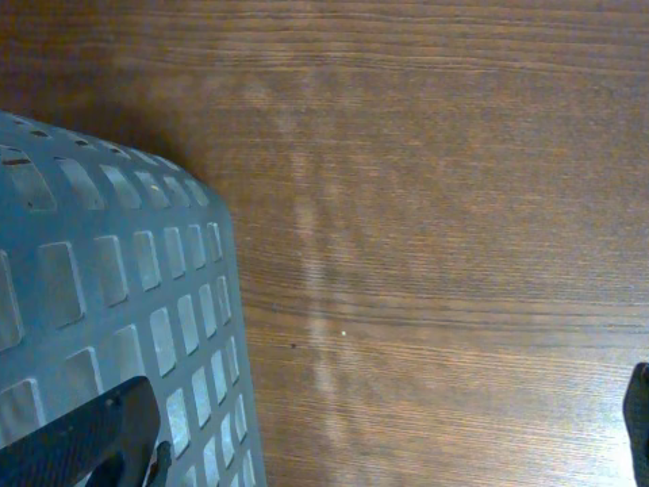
<question>State the lateral offset of the grey perforated basket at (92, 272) with respect to the gripper tips. Report lengths in centimetres. Use a full sentence.</question>
<answer>Seen from the wrist camera, the grey perforated basket is offset from the fingertips by 9.8 cm to the left.</answer>
